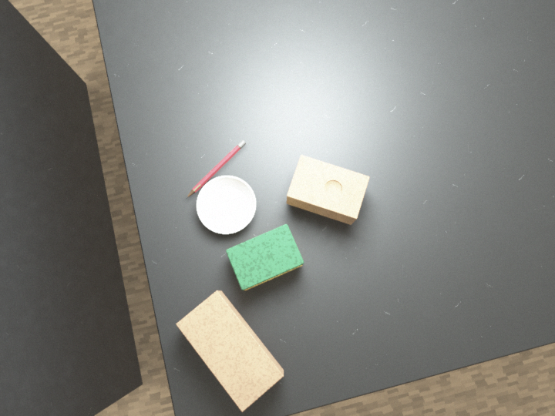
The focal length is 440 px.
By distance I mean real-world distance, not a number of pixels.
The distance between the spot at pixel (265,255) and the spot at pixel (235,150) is 17 cm.
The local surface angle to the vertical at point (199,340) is 90 degrees.
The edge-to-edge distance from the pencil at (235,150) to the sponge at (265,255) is 10 cm.
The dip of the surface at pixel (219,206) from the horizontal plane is 0 degrees.
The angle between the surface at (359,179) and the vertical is 90 degrees.
